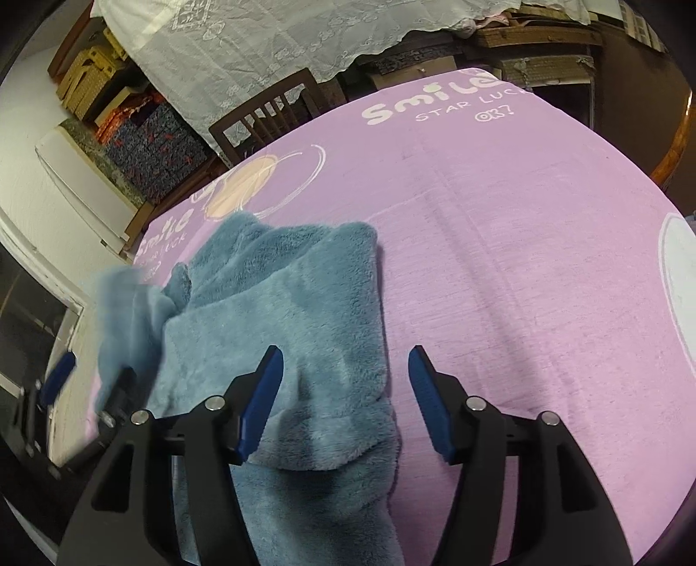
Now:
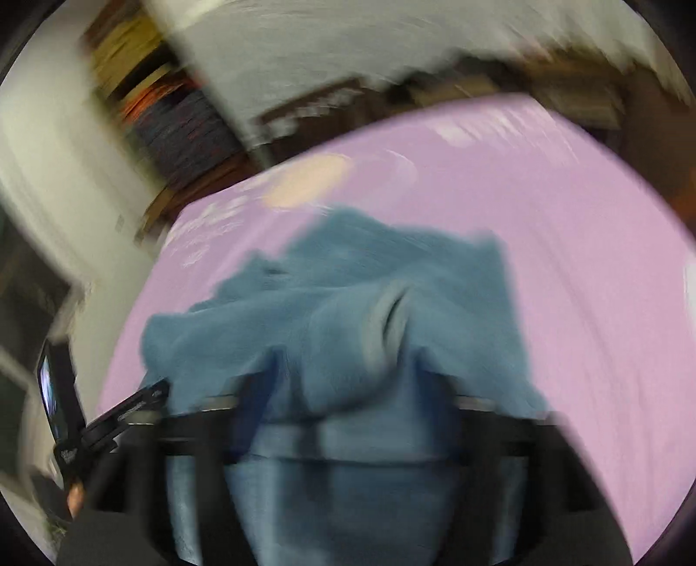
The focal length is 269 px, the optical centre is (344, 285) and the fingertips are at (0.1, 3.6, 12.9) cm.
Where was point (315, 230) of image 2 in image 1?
[213, 240]
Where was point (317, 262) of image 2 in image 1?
[210, 270]
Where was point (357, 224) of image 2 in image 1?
[243, 227]
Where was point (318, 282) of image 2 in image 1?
[208, 289]
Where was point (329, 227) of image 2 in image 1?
[222, 237]
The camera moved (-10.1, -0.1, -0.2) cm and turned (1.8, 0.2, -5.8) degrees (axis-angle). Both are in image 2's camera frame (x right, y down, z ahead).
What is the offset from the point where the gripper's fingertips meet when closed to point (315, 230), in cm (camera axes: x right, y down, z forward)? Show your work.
Match in image 1: (213, 240)
Lens distortion: too large to triangulate
Depth by eye ≈ 24.3 cm
Right of the camera ≈ -2.7 cm
Down from the camera ≈ -5.1 cm
From the fingertips = (right, down, depth) − fingertips = (-2.7, -5.1, 24.3) − (0.1, 3.6, 12.9) = (-2.8, -8.7, 11.4) cm
Between the fingers? no
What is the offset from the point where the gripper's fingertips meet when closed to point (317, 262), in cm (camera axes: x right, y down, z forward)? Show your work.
Match in image 1: (210, 270)
Lens distortion: too large to triangulate
Depth by eye ≈ 22.5 cm
Right of the camera = (x − centre x) × depth / focal length = (317 − 344) × 22.5 / 269 = -2.3 cm
Down from the camera = (y − centre y) × depth / focal length = (262 − 285) × 22.5 / 269 = -1.9 cm
From the fingertips = (right, down, depth) − fingertips = (-2.3, -1.9, 22.5) − (0.1, 3.6, 12.9) = (-2.4, -5.5, 9.6) cm
Between the fingers? no
